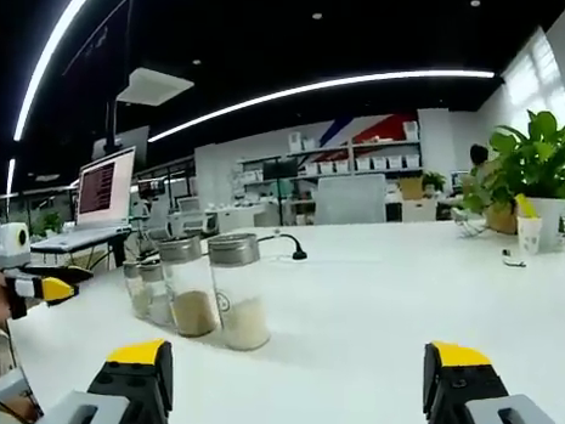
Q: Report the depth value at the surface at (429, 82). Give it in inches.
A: Approximately 139.5 in.
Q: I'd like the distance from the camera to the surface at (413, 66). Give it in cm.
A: Looks like 296.1 cm.
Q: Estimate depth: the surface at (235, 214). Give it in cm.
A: Around 370.9 cm.
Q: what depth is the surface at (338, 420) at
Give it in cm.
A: Somewhere near 13.7 cm.
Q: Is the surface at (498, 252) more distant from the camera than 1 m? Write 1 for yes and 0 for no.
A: 0
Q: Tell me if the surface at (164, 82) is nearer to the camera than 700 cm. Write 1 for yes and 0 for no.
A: 1
